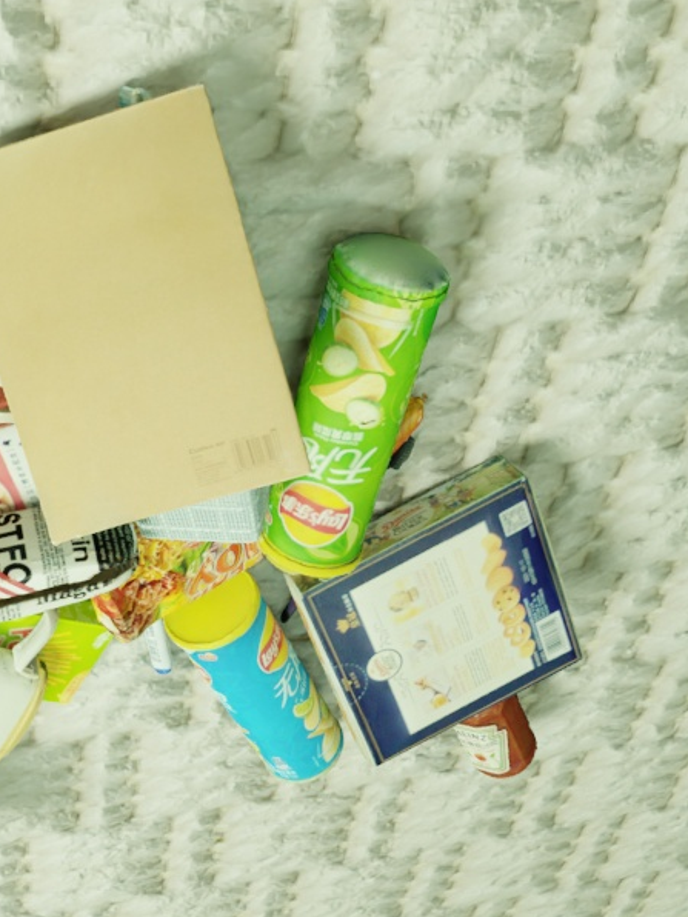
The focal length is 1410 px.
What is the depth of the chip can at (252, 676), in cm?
105.5
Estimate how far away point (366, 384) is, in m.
0.84
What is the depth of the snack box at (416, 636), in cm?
102.7
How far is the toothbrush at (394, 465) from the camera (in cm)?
100.7
